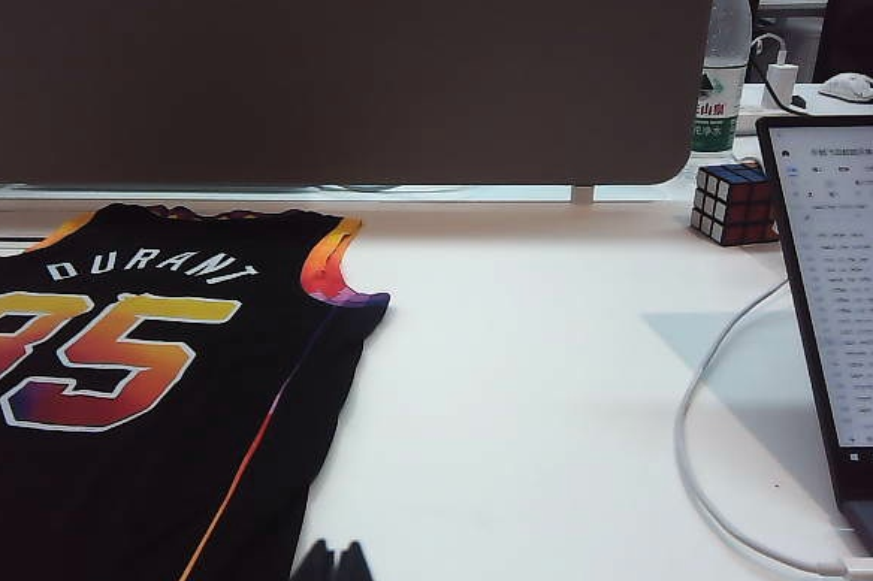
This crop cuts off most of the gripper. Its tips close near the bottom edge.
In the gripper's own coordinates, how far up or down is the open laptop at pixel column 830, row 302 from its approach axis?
Down 98 mm.
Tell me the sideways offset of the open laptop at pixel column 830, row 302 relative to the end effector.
Right 219 mm.
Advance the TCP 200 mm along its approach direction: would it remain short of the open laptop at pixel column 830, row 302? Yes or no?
Yes.
